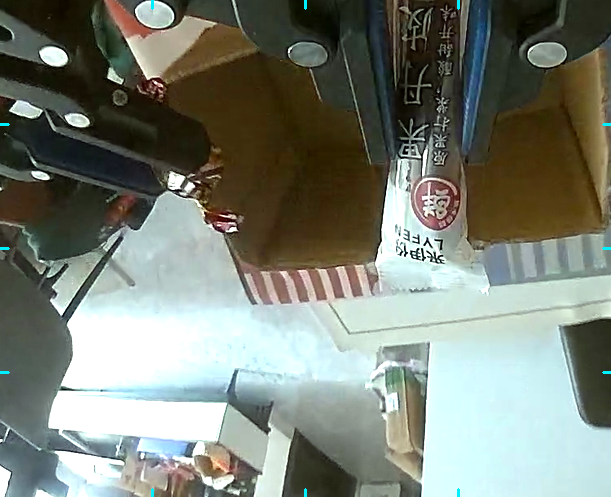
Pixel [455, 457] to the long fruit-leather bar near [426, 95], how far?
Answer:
134.1 cm
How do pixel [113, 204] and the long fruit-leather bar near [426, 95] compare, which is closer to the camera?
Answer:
The long fruit-leather bar near [426, 95]
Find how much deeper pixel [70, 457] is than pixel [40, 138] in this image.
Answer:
278.8 cm
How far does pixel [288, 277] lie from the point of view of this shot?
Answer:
58.7 cm
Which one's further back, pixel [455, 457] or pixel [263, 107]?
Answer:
Pixel [455, 457]
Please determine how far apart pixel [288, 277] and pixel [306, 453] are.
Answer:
268.1 cm
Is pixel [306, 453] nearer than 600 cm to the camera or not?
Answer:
Yes
